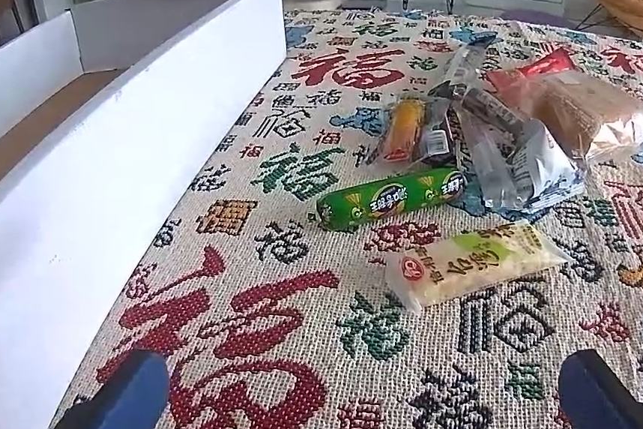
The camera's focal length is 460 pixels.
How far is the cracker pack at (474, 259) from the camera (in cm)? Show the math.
Real size ~ 3.2 cm
Edges: (465, 232), (484, 289)
Apparent size = sqrt((484 - 465)**2 + (289 - 232)**2) = 60 px
Distance from the camera = focal length * real size / apparent size = 460 * 3.2 / 60 = 24.5 cm
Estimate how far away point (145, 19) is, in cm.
47.3
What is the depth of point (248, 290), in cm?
24.0
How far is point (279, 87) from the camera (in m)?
0.44
